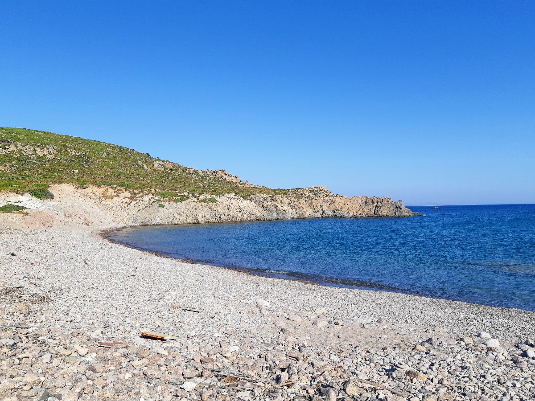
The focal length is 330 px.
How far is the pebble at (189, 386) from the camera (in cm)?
701.6
